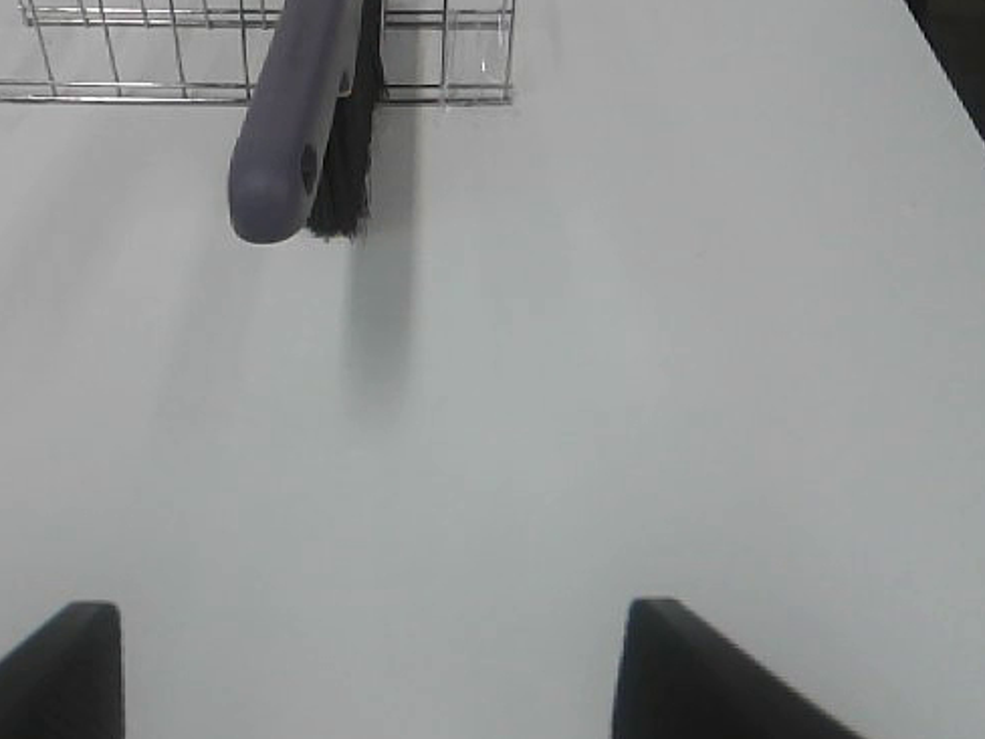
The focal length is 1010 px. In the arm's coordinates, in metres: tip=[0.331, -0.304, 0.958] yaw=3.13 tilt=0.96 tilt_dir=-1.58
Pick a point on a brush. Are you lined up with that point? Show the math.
Brush: at (295, 99)
Where the gripper would land if lowered straight down: below the picture
Gap right in the picture: about -0.022 m
Gap up in the picture: about 0.251 m
Picture right, in the arm's axes = (cos(yaw), sin(yaw)) = (cos(3.13), sin(3.13)) = (-1.000, 0.012)
Picture up, in the arm's axes = (-sin(yaw), cos(yaw)) = (-0.012, -1.000)
Move = gap right * picture right + gap up * picture up = -0.022 * (-1.000, 0.012) + 0.251 * (-0.012, -1.000) = (0.019, -0.251) m
Target = tip + move = (0.331, -0.304) + (0.019, -0.251) = (0.350, -0.555) m
Length of the move = sqrt(0.019^2 + (-0.251)^2) = 0.252 m
Lined up (within 0.02 m)? 0.252 >= 0.02, so no
